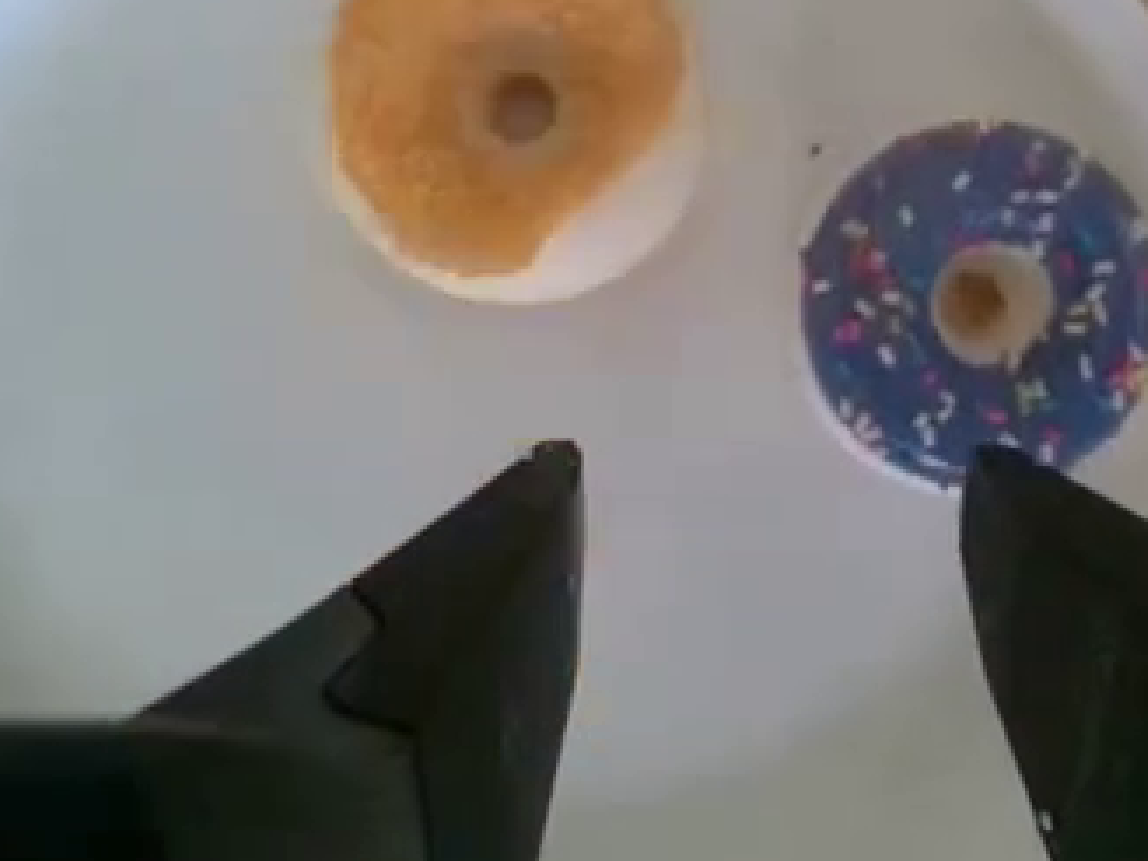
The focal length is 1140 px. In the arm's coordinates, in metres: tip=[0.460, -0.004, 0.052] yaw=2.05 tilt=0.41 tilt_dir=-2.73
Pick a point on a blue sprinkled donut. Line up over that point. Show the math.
Blue sprinkled donut: pixel (974, 187)
Where the gripper would land: (740, 490)
Error right in the image ≈ 0.028 m
Error up in the image ≈ 0.038 m
Image right, in the arm's axes = (cos(yaw), sin(yaw)) = (cos(2.05), sin(2.05)) = (-0.461, 0.887)
Image up, in the arm's axes = (-sin(yaw), cos(yaw)) = (-0.887, -0.461)
Move = error right × image right + error up × image up = 0.028 × (-0.461, 0.887) + 0.038 × (-0.887, -0.461) = (-0.047, 0.007) m
Target = tip + move = (0.460, -0.004) + (-0.047, 0.007) = (0.413, 0.003) m
Distance to move = √((-0.047)² + 0.007²) = 0.048 m
Lined up already (within 0.02 m)? 0.048 ≥ 0.02, so no
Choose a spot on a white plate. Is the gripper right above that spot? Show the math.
White plate: pixel (64, 397)
Where the gripper would land: (740, 490)
Error right in the image ≈ -0.088 m
Error up in the image ≈ 0.012 m
Image right, in the arm's axes = (cos(yaw), sin(yaw)) = (cos(2.05), sin(2.05)) = (-0.461, 0.887)
Image up, in the arm's axes = (-sin(yaw), cos(yaw)) = (-0.887, -0.461)
Move = error right × image right + error up × image up = -0.088 × (-0.461, 0.887) + 0.012 × (-0.887, -0.461) = (0.030, -0.084) m
Target = tip + move = (0.460, -0.004) + (0.030, -0.084) = (0.490, -0.088) m
Distance to move = √(0.030² + (-0.084)²) = 0.089 m
Lined up (within 0.02 m)? 0.089 ≥ 0.02, so no
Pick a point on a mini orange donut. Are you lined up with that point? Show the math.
Mini orange donut: pixel (509, 36)
Where the gripper would land: (740, 490)
Error right in the image ≈ -0.028 m
Error up in the image ≈ 0.053 m
Image right, in the arm's axes = (cos(yaw), sin(yaw)) = (cos(2.05), sin(2.05)) = (-0.461, 0.887)
Image up, in the arm's axes = (-sin(yaw), cos(yaw)) = (-0.887, -0.461)
Move = error right × image right + error up × image up = -0.028 × (-0.461, 0.887) + 0.053 × (-0.887, -0.461) = (-0.034, -0.049) m
Target = tip + move = (0.460, -0.004) + (-0.034, -0.049) = (0.426, -0.053) m
Distance to move = √((-0.034)² + (-0.049)²) = 0.060 m
Lined up (within 0.02 m)? 0.060 ≥ 0.02, so no
